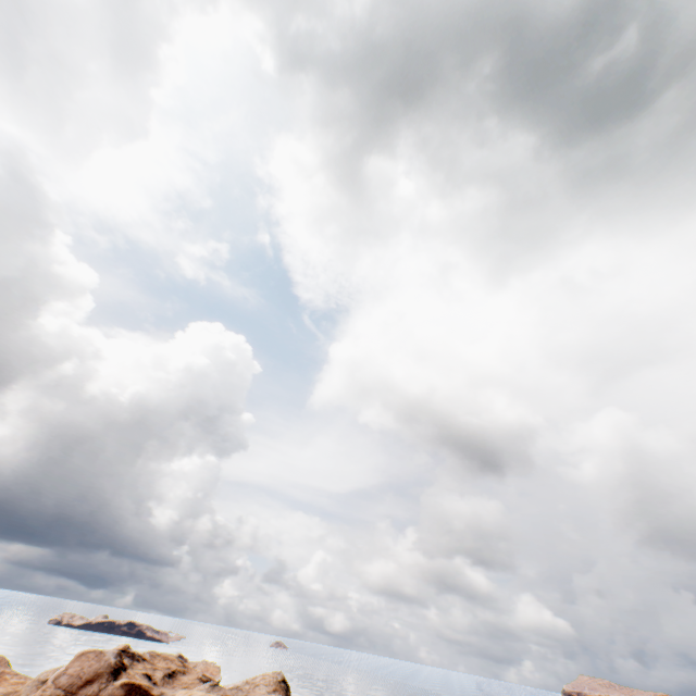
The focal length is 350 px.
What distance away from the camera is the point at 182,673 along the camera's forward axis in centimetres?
4909

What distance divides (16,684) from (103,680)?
13436 millimetres

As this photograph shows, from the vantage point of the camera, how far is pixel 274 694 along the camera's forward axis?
3525 centimetres

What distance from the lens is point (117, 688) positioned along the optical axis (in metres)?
33.5

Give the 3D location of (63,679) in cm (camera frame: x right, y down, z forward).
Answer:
(-2801, 3262, 3428)

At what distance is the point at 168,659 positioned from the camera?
5091 centimetres

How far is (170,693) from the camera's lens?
34906mm

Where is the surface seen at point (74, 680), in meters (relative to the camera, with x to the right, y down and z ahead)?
(-26.80, 32.55, 34.09)

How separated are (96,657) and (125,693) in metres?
5.64

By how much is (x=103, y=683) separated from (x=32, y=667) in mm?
66372

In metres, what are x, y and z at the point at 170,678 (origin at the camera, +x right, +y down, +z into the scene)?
(-23.82, 44.22, 46.62)

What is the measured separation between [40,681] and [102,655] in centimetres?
577

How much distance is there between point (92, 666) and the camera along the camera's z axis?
35.2m

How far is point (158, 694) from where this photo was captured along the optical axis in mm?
33688

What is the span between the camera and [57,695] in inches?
1298

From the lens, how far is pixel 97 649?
120ft
